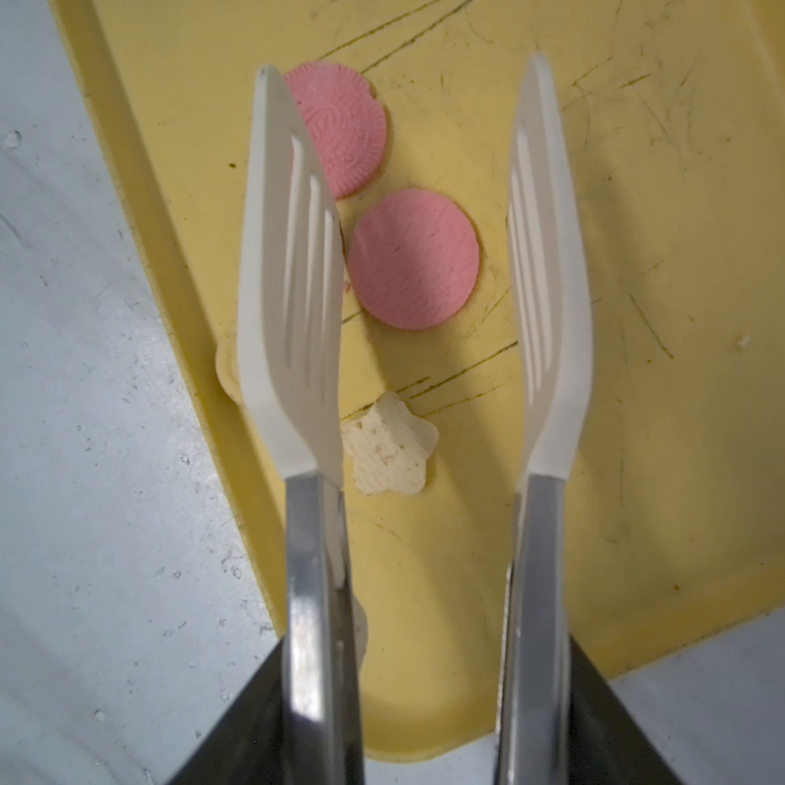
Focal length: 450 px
Question: Distance from the jaw tips to the tray at pixel <772, 460> along the approach axis? Reply in plain English.
Answer: Something like 6.2 cm.

Question: What is the pink cookie at pixel <414, 244>'s position relative to the fingertips, in the tool frame? Reply in plain English.
Answer: You'd move 0.5 cm to the left, 6.5 cm up and 8.9 cm forward.

Question: The tray at pixel <772, 460>, relative to the gripper: left side or right side? Reply in plain English.
Answer: Right, that's it.

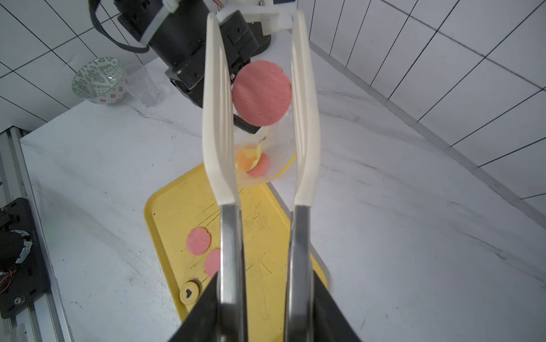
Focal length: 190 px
Question: Distance from the jaw tips to the pink cookie at pixel <198, 241> along the approach axis? Reply in plain English.
Answer: Something like 18.6 cm.

Question: The yellow rectangular tray at pixel <181, 208>, relative to the gripper: left side or right side? Reply in plain English.
Answer: Left, that's it.

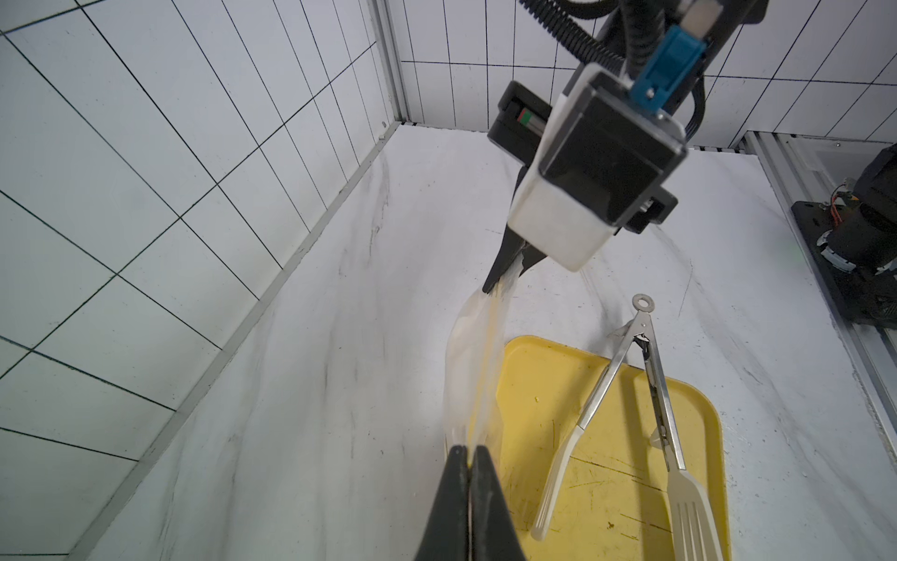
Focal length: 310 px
Question: Distance from the jaw tips to the yellow tray at pixel <612, 519> along the approach axis? Reply in plain English.
Answer: Something like 9.5 cm.

Question: The yellow tray at pixel <612, 519>, relative to the gripper: left side or right side? Reply in plain English.
Answer: Right, that's it.

